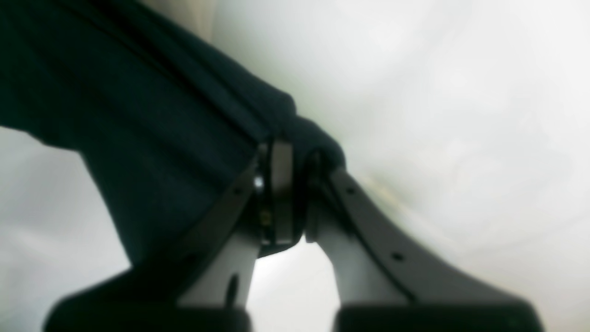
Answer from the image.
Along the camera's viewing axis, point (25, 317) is 37cm out.
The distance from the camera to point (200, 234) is 7cm.
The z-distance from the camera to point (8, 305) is 36cm.
